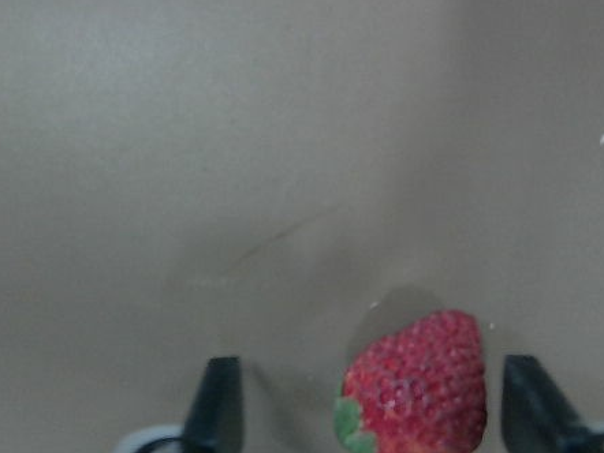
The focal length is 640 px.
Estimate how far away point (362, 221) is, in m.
0.141
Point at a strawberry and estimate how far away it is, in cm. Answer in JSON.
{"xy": [412, 403], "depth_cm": 12.7}
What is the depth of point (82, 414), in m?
0.156
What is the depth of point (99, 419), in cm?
15.7
